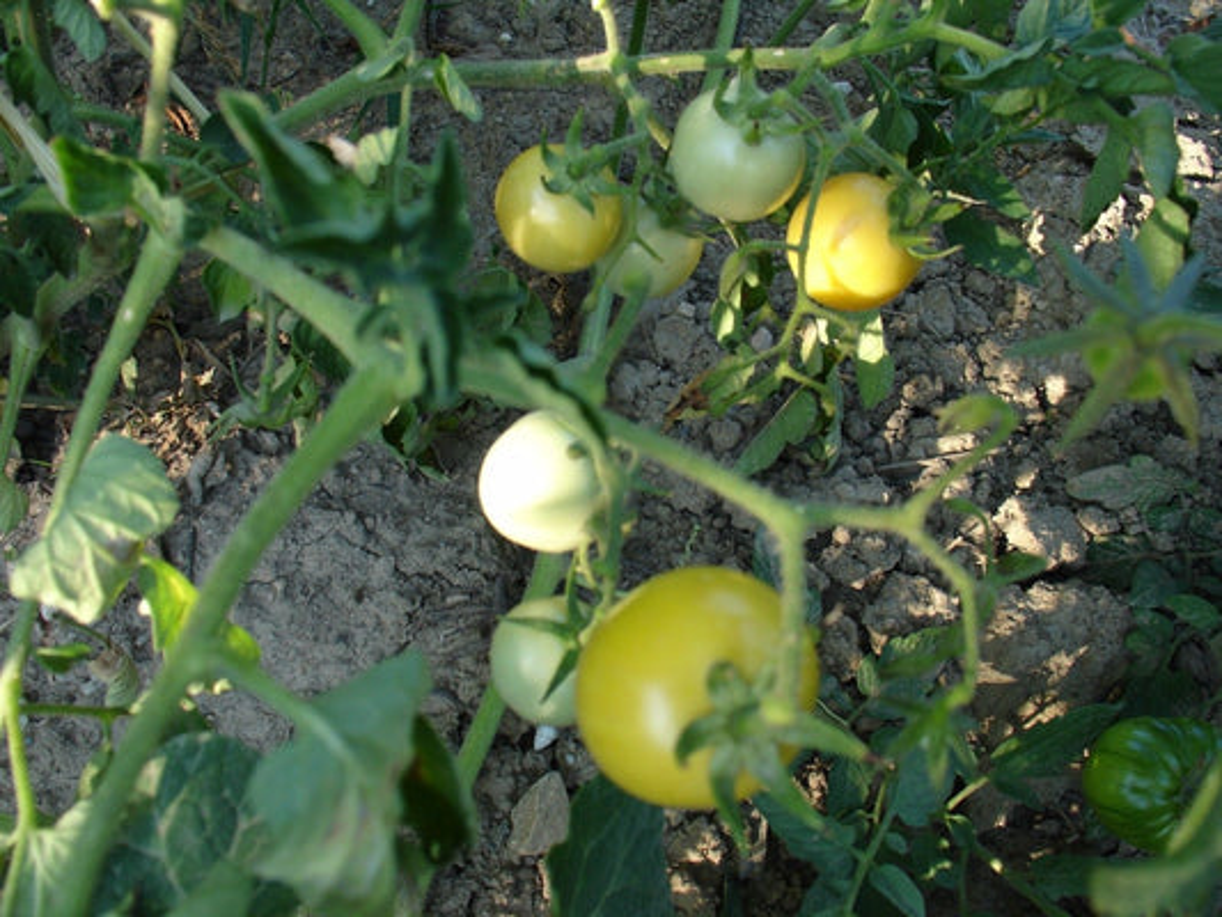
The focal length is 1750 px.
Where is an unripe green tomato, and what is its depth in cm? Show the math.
Location: (732, 163)
Opposite edges: (675, 136), (794, 191)
Apparent size = √((794 − 675)² + (191 − 136)²) = 131 px
True size ≈ 3.0 cm
Distance from the camera = focal length × true size / apparent size = 1750 × 3.0 / 131 = 40.1 cm
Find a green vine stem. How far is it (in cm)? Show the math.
Location: (633, 67)
Opposite edges: (276, 115), (1005, 46)
Apparent size = √((1005 − 276)² + (115 − 46)²) = 732 px
True size ≈ 17.3 cm
Distance from the camera = focal length × true size / apparent size = 1750 × 17.3 / 732 = 41.4 cm
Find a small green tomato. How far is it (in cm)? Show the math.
Location: (539, 484)
Opposite edges: (526, 416), (555, 553)
Apparent size = √((555 − 526)² + (553 − 416)²) = 140 px
True size ≈ 3.0 cm
Distance from the camera = focal length × true size / apparent size = 1750 × 3.0 / 140 = 37.5 cm
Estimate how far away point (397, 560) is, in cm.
48.6
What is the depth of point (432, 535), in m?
0.49
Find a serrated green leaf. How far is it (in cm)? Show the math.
Location: (97, 530)
Opposite edges: (47, 604), (150, 452)
Apparent size = √((150 − 47)² + (604 − 452)²) = 184 px
True size ≈ 3.7 cm
Distance from the camera = focal length × true size / apparent size = 1750 × 3.7 / 184 = 35.2 cm
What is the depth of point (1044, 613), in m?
0.50
